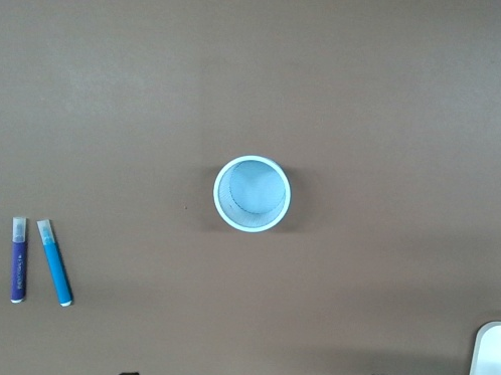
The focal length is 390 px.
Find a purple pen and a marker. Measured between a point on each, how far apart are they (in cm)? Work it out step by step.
Purple pen: at (18, 258), depth ≈ 56.8 cm
Marker: at (56, 268), depth ≈ 57.3 cm
Gap in the image plane ≈ 5.7 cm
Depth gap = 57.3 - 56.8 = 0.5 cm
Straight-line distance = sqrt(gap in the image plane^2 + depth gap^2) = sqrt(5.7^2 + 0.5^2) = 5.7 cm
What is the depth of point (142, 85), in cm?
51.9
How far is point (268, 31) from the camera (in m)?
0.503
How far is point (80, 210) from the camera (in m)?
0.561
